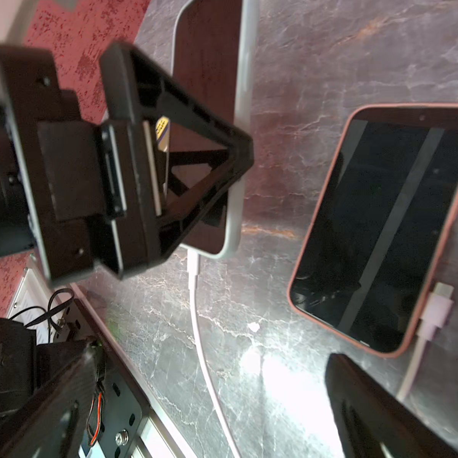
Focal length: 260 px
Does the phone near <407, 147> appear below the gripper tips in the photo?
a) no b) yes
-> a
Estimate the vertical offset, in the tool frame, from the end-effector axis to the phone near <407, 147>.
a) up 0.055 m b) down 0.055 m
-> a
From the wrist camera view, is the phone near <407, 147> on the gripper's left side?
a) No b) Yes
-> a
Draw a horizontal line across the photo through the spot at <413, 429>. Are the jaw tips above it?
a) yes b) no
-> a
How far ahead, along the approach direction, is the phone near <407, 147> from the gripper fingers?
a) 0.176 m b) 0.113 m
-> b
